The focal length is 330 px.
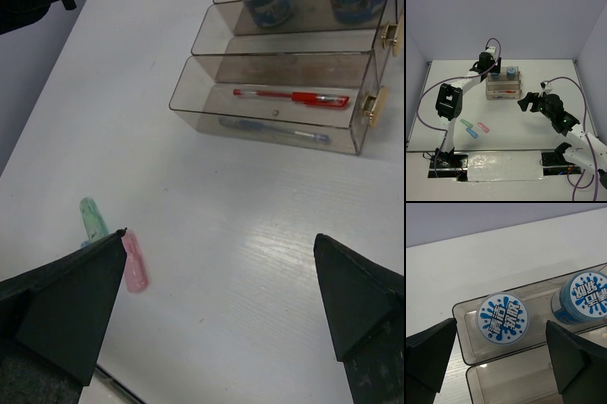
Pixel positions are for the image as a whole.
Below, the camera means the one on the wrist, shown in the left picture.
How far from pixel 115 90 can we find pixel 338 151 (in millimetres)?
409

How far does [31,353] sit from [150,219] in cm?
37.0

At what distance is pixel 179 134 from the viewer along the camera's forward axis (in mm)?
472

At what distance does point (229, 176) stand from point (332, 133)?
0.461ft

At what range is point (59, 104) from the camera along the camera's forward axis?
669 mm

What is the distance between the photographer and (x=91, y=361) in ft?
0.391

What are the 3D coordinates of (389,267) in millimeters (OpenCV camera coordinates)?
(170, 59, 284)

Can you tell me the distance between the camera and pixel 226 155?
1.370 feet

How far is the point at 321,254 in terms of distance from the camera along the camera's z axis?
0.134 metres

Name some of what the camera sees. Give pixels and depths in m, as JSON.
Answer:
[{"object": "red pen", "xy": [291, 96], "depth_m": 0.385}, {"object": "blue pen", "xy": [275, 129], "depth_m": 0.348}]

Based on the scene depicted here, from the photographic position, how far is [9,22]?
0.850 feet

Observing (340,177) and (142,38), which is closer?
(340,177)

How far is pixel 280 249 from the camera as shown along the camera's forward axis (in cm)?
34.5

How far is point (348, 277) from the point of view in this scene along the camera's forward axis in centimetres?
10.2

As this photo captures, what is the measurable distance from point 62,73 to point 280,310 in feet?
2.104

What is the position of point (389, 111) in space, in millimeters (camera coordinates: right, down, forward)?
(194, -94, 325)

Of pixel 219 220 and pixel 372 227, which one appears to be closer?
pixel 372 227

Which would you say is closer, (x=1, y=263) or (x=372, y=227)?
(x=372, y=227)
